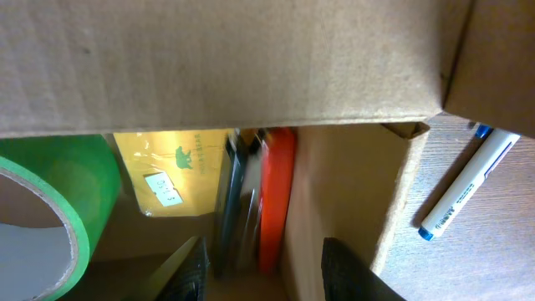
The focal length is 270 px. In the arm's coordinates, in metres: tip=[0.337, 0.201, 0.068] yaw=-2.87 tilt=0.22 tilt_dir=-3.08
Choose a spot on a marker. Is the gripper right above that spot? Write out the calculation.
Marker: at (502, 139)
Going straight down, the gripper lands at: (245, 176)
Gap right in the picture ≈ 0.182 m
Gap up in the picture ≈ -0.003 m
Picture right, in the arm's axes = (cos(yaw), sin(yaw)) = (cos(-2.87), sin(-2.87)) = (-0.963, -0.268)
Picture up, in the arm's axes = (-sin(yaw), cos(yaw)) = (0.268, -0.963)
Move = gap right × picture right + gap up × picture up = 0.182 × (-0.963, -0.268) + (-0.003) × (0.268, -0.963) = (-0.176, -0.046) m
Goal = tip + move = (0.337, 0.201) + (-0.176, -0.046) = (0.161, 0.155) m
Length of the move = √((-0.176)² + (-0.046)²) = 0.182 m
Lined up (within 0.02 m)? 0.182 ≥ 0.02, so no
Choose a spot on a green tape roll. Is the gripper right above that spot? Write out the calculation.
Green tape roll: at (62, 166)
Going straight down, the gripper lands at: (245, 176)
Gap right in the picture ≈ -0.072 m
Gap up in the picture ≈ 0.021 m
Picture right, in the arm's axes = (cos(yaw), sin(yaw)) = (cos(-2.87), sin(-2.87)) = (-0.963, -0.268)
Picture up, in the arm's axes = (-sin(yaw), cos(yaw)) = (0.268, -0.963)
Move = gap right × picture right + gap up × picture up = -0.072 × (-0.963, -0.268) + 0.021 × (0.268, -0.963) = (0.075, -0.001) m
Goal = tip + move = (0.337, 0.201) + (0.075, -0.001) = (0.412, 0.200) m
Length of the move = √(0.075² + (-0.001)²) = 0.075 m
Lined up (within 0.02 m)? 0.075 ≥ 0.02, so no
